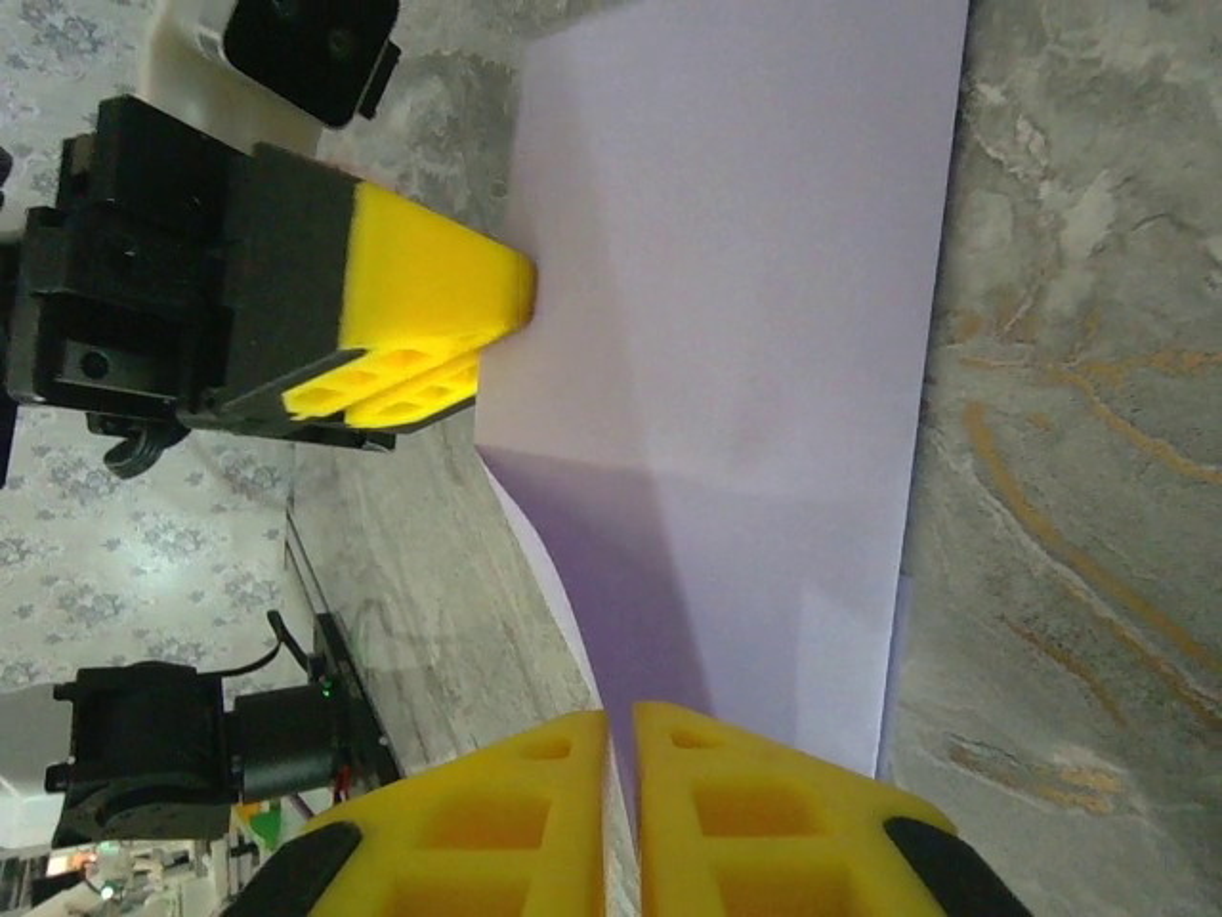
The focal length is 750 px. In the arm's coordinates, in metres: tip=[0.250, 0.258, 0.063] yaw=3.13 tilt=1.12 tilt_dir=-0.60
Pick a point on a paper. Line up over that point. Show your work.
Paper: at (697, 415)
Going straight down, the gripper lands at: (886, 689)
Gap right in the image ≈ -0.034 m
Gap up in the image ≈ 0.047 m
Image right, in the arm's axes = (cos(yaw), sin(yaw)) = (cos(3.13), sin(3.13)) = (-1.000, 0.012)
Image up, in the arm's axes = (-sin(yaw), cos(yaw)) = (-0.012, -1.000)
Move = gap right · image right + gap up · image up = -0.034 · (-1.000, 0.012) + 0.047 · (-0.012, -1.000) = (0.033, -0.047) m
Goal = tip + move = (0.250, 0.258) + (0.033, -0.047) = (0.283, 0.211) m
Length of the move = √(0.033² + (-0.047)²) = 0.057 m
Already lined up (within 0.02 m)? 0.057 ≥ 0.02, so no
